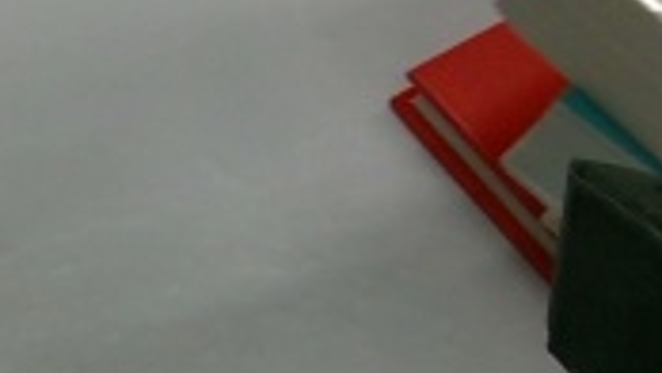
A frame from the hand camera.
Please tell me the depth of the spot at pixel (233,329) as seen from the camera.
Roughly 0.146 m
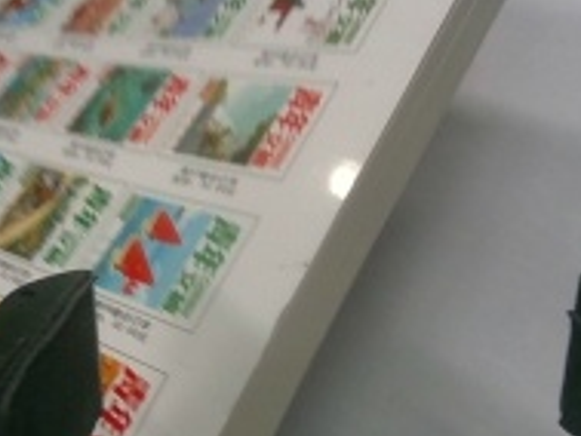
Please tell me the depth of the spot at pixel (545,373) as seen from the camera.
Roughly 0.154 m
